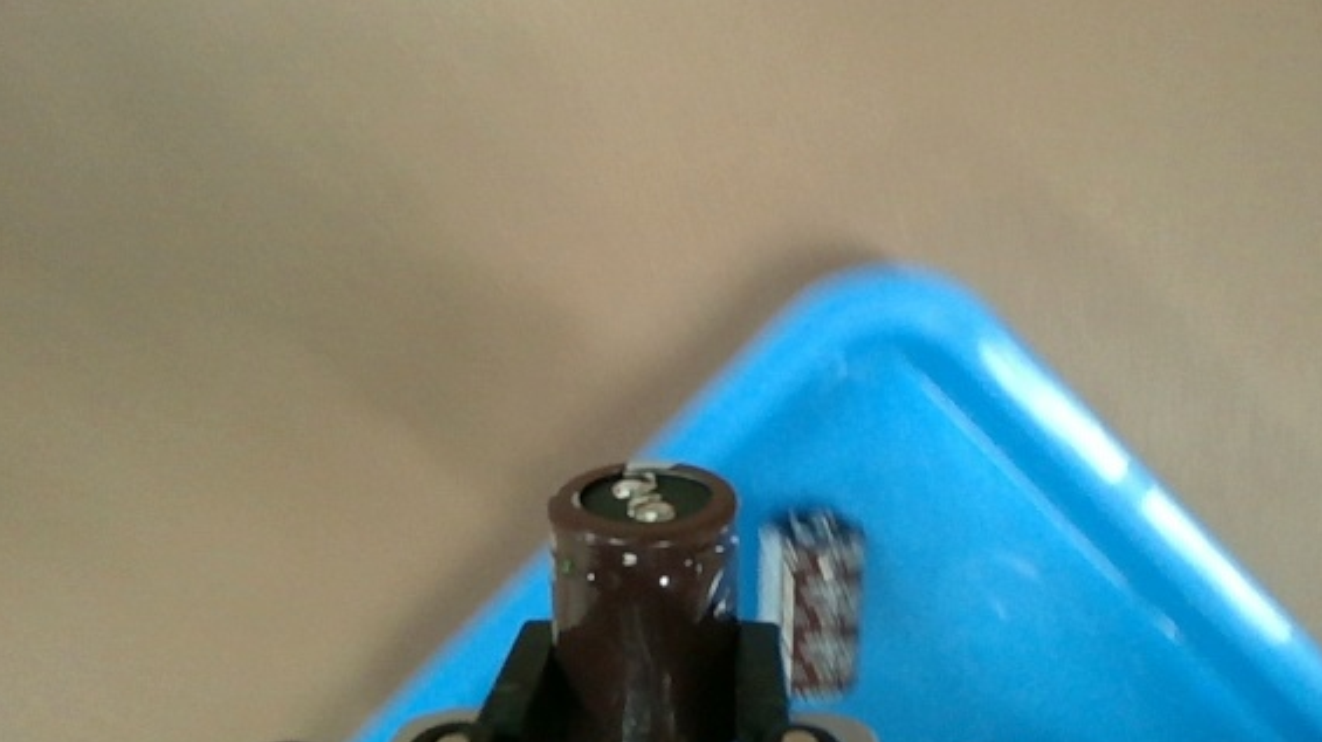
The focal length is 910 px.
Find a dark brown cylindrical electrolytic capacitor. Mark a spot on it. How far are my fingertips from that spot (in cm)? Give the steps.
Where the fingertips would meet: pixel (647, 706), depth ≈ 16.4 cm
Dark brown cylindrical electrolytic capacitor: pixel (642, 534), depth ≈ 13.0 cm
Ahead = object depth - fingertip depth = 13.0 - 16.4 = -3.4 cm
Right of the fingertips ≈ 0.1 cm
Down from the fingertips ≈ -3.8 cm
Distance = sqrt(ahead^2 + right^2 + down^2) = sqrt((-3.4)^2 + 0.1^2 + (-3.8)^2) = 5.1 cm
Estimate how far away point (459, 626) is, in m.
0.286
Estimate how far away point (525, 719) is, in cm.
12.8
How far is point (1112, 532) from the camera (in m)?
0.252
